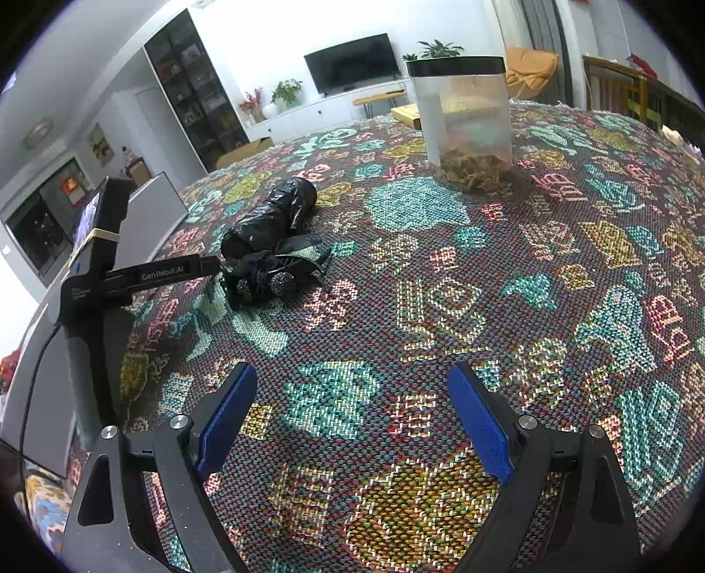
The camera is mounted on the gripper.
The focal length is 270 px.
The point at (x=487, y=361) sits 11.4 cm from the camera.
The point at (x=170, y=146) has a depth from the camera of 288.1 cm.
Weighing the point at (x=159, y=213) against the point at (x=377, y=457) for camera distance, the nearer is the point at (x=377, y=457).
